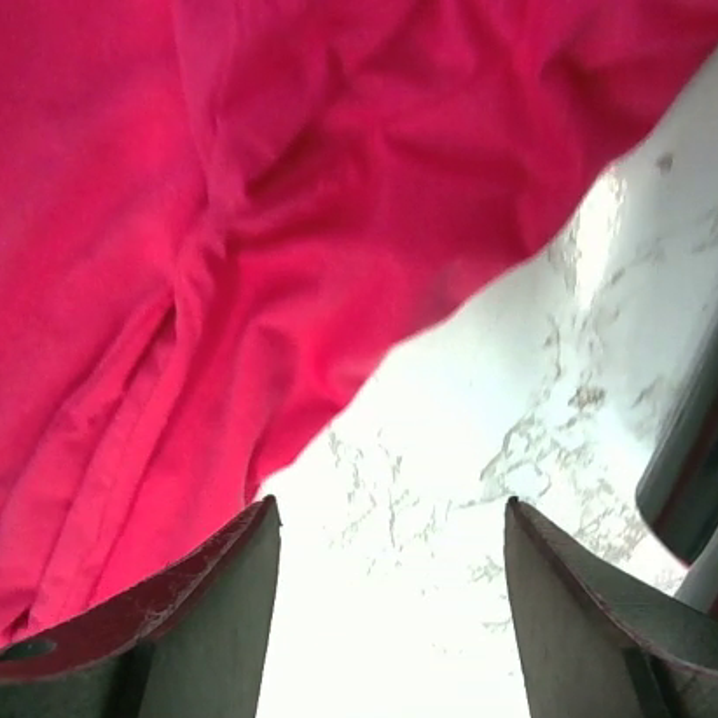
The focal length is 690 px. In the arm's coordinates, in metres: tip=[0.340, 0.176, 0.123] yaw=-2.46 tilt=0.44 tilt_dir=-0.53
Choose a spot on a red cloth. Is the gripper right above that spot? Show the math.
Red cloth: pixel (163, 219)
Where the gripper would land: (441, 346)
Offset right in the picture ≈ -0.090 m
Offset up in the picture ≈ 0.046 m
Picture right, in the arm's axes = (cos(yaw), sin(yaw)) = (cos(-2.46), sin(-2.46)) = (-0.777, -0.630)
Picture up, in the arm's axes = (-sin(yaw), cos(yaw)) = (0.630, -0.777)
Move = offset right × picture right + offset up × picture up = -0.090 × (-0.777, -0.630) + 0.046 × (0.630, -0.777) = (0.099, 0.021) m
Target = tip + move = (0.340, 0.176) + (0.099, 0.021) = (0.439, 0.197) m
Length of the move = √(0.099² + 0.021²) = 0.101 m
Lined up (within 0.02 m)? 0.101 ≥ 0.02, so no
